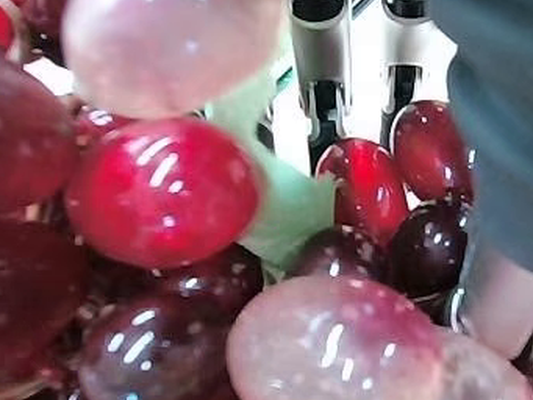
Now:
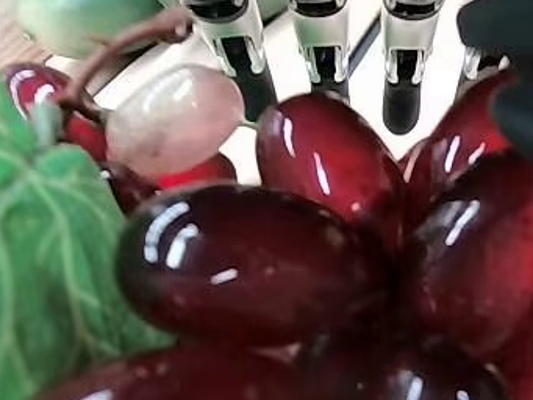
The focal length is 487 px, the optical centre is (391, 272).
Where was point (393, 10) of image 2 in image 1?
on the gripper
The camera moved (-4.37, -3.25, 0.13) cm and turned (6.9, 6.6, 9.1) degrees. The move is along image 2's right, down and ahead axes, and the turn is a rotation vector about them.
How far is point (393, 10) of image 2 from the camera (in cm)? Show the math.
In image 1: it moves with the camera, so can't triangulate
Depth ≈ 12.9 cm
